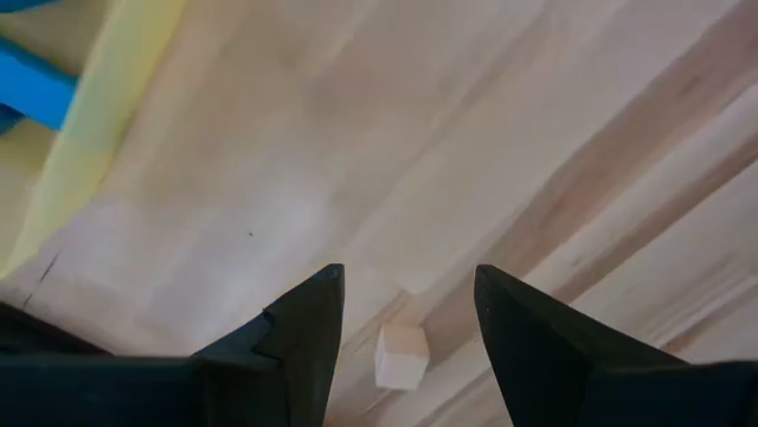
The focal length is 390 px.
What lateral correction lines the TCP up with the yellow bin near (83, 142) (cm)? Tell me briefly. 13.2 centimeters left to line up with the yellow bin.
How far forward, along the gripper's axis, is the yellow bin from the tips of the jaws (cm)? Tell me briefly. About 6.0 centimeters, forward only.
How far forward until the jaws are level with the tan cube (cm)? Tell me briefly. 10.1 centimeters along the approach axis.
